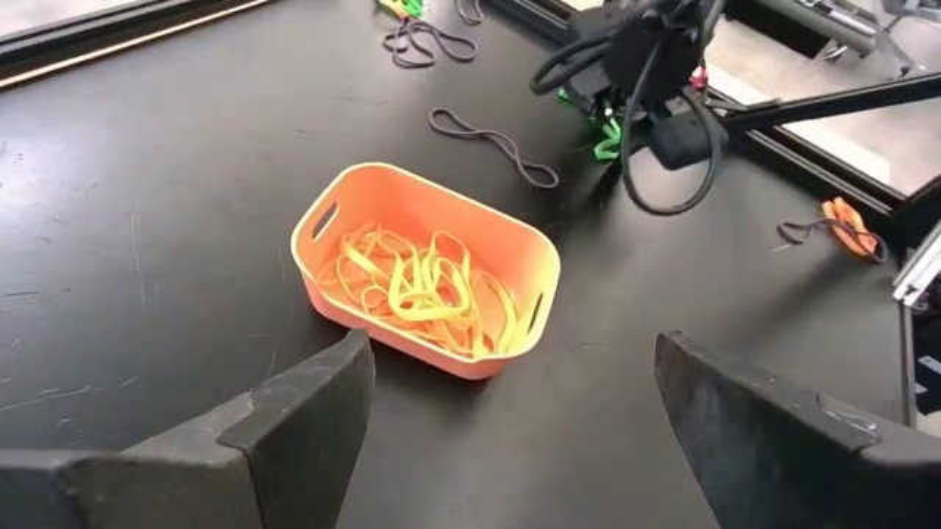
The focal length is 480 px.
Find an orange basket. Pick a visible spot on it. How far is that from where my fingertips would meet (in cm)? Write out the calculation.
Where the fingertips would meet: at (518, 352), depth ≈ 11.0 cm
Orange basket: at (377, 193), depth ≈ 33.1 cm
Forward = object depth - fingertip depth = 33.1 - 11.0 = 22.1 cm
Right of the fingertips ≈ -7.8 cm
Down from the fingertips ≈ -7.2 cm
Straight-line distance = √(forward² + right² + down²) = √(22.1² + (-7.8)² + (-7.2)²) = 24.5 cm
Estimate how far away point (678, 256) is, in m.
0.425
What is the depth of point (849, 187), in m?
0.543
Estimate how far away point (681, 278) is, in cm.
40.9
